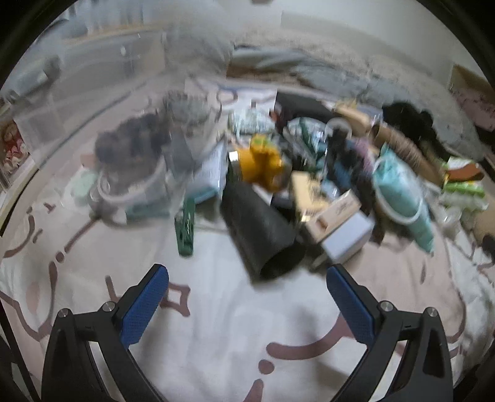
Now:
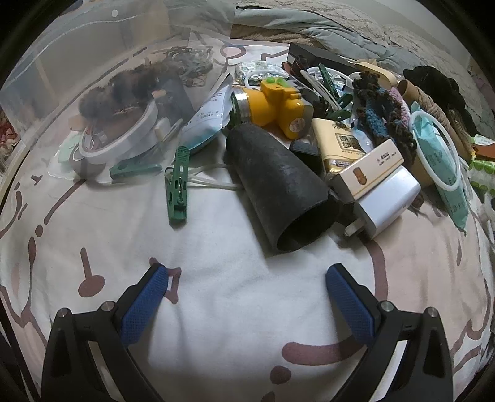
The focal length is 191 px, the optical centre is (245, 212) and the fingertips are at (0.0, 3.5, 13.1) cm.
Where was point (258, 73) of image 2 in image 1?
[248, 125]
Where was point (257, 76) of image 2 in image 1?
[247, 129]
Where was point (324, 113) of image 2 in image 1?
[302, 166]
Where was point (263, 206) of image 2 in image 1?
[249, 246]
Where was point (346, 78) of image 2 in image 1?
[324, 129]
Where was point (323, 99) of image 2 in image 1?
[300, 156]
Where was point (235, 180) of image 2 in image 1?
[230, 226]
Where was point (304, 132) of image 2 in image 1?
[284, 185]
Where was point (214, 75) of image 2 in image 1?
[210, 125]
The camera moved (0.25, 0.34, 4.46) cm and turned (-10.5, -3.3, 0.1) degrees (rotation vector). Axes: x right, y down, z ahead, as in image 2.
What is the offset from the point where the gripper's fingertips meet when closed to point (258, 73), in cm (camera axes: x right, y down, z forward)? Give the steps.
In image 1: (248, 125)
Lens distortion: too large to triangulate
Depth by eye ≈ 23.2 cm
Right of the camera ≈ 1.9 cm
Down from the camera ≈ -21.0 cm
Offset = (right, down, depth) - fingertips = (1.9, -21.0, 23.2) - (0.0, 3.5, 13.1) = (1.9, -24.5, 10.1) cm
Would the fingertips close on that exact spot? no
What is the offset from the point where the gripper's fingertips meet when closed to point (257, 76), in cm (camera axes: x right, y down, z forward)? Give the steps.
In image 1: (247, 129)
Lens distortion: too large to triangulate
Depth by eye ≈ 23.2 cm
Right of the camera ≈ 1.8 cm
Down from the camera ≈ -20.2 cm
Offset = (right, down, depth) - fingertips = (1.8, -20.2, 23.2) - (0.0, 3.5, 13.1) = (1.8, -23.7, 10.1) cm
Would the fingertips close on that exact spot? no
